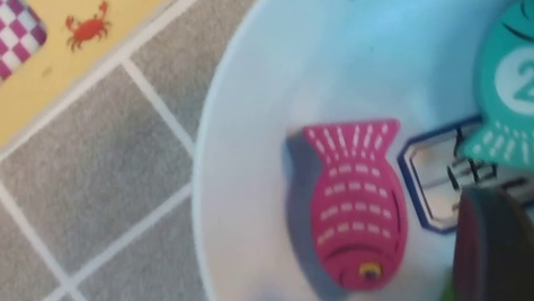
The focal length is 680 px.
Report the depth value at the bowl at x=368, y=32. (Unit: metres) 0.174 m
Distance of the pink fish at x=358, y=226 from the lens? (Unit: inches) 6.3 in
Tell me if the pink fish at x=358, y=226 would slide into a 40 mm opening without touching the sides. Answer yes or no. yes
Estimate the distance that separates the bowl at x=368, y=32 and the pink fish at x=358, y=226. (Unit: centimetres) 4.9 cm
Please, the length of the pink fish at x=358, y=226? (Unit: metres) 0.039 m
